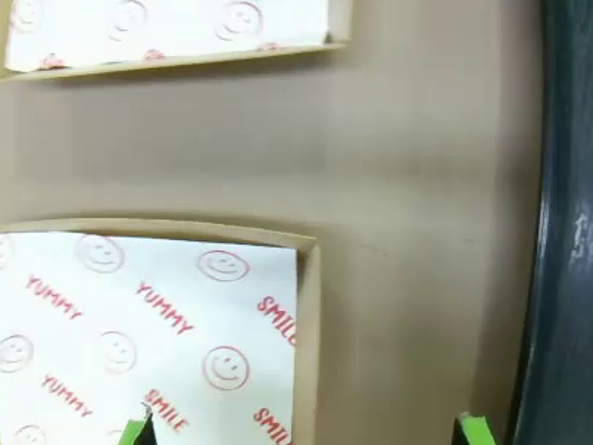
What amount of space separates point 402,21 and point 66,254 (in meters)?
0.15

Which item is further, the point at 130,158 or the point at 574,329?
the point at 130,158

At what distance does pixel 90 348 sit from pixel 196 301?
49mm

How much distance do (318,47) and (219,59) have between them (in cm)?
3.7

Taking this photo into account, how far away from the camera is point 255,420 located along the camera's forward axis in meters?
0.20

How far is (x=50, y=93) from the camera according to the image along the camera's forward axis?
202 millimetres

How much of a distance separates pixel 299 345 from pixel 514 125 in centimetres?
11.2

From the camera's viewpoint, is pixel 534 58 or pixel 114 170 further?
pixel 114 170

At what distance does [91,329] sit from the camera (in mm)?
194

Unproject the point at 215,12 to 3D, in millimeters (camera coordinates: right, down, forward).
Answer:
(-30, -79, 188)

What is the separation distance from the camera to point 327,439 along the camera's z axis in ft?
0.63

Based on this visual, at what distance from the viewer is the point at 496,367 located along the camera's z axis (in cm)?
18.3

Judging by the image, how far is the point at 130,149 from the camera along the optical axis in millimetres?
198

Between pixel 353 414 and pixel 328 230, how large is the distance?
70 mm

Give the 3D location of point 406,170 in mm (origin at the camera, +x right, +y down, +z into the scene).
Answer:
(39, -19, 185)

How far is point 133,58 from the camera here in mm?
191

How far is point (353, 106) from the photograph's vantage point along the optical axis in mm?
186

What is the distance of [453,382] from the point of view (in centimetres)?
18.5

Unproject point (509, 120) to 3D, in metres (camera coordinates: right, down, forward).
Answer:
(0.076, -0.038, 0.179)

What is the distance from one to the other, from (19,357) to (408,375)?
150mm
